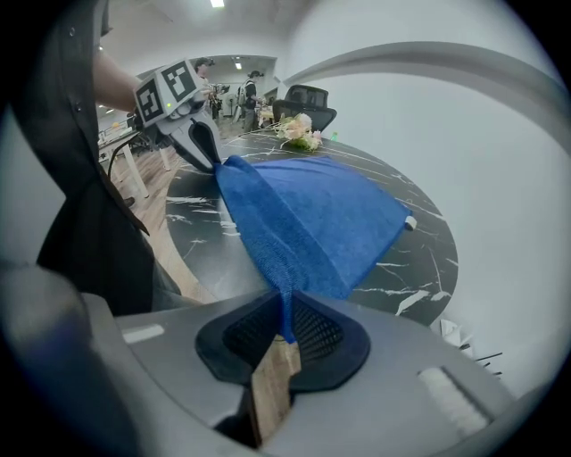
(1) Camera distance of the spot at pixel (262, 216)? Report lengths in cm. Round it. Tell me briefly.
Solution: Somewhere near 16 centimetres.
(2) Could you check if the spot at pixel (250, 234) is closer to the camera than 7 centimetres? Yes or no?
Solution: No.
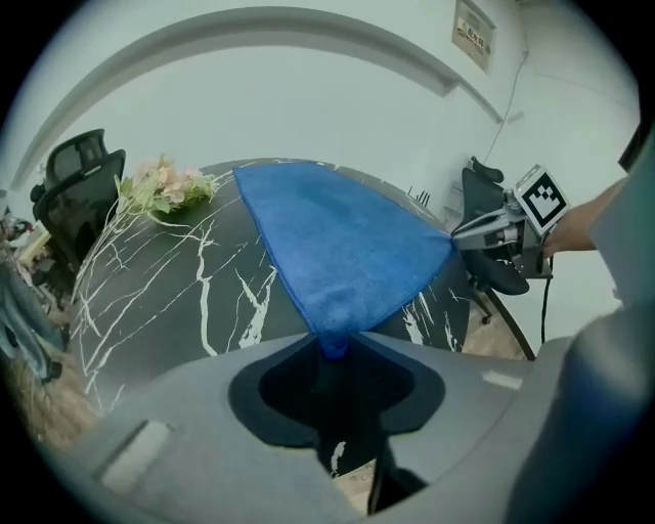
(3) Camera distance of the spot at pixel (303, 329)? Report lengths in cm. Round it. Tell me briefly.
Solution: Somewhere near 11 centimetres.
(4) Could you check if the spot at pixel (210, 282) is closer to the camera than 10 centimetres? Yes or no?
Solution: No.
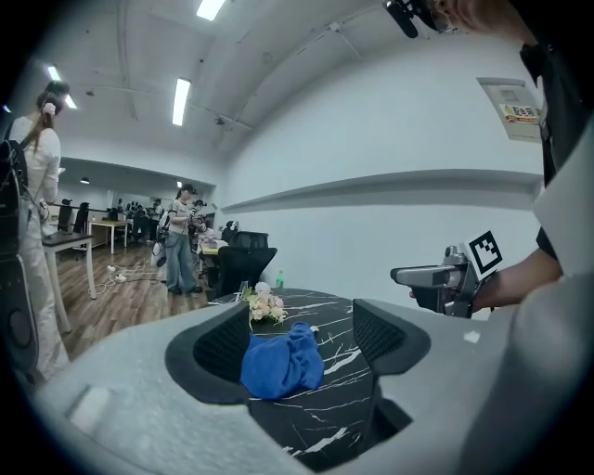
(5) Camera distance of the spot at pixel (288, 277)? Report lengths in cm. Round it. Tell me briefly.
Solution: Somewhere near 147 centimetres.
(6) Could you check if the spot at pixel (234, 128) is closer to the camera than 400 centimetres? Yes or no?
Solution: Yes.
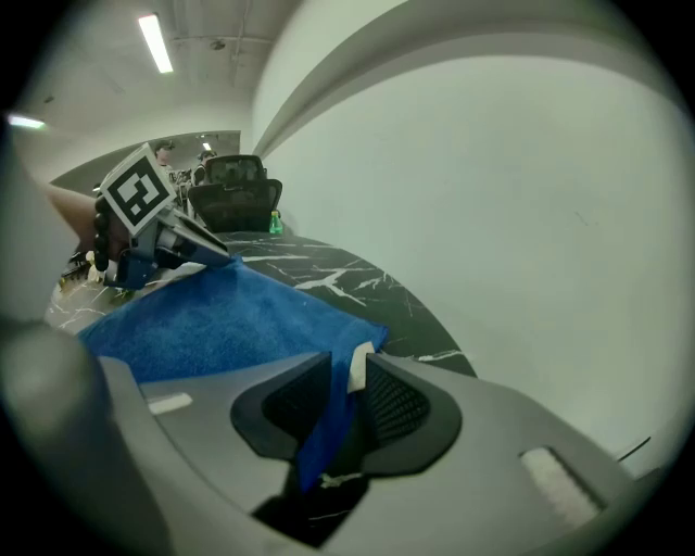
(7) Camera distance of the spot at pixel (335, 160)? Report lengths in cm. Round it. Tell me briefly.
Solution: Somewhere near 74 centimetres.
(8) Could you check if the spot at pixel (298, 200) is closer to the camera than 50 centimetres? Yes or no?
Solution: No.
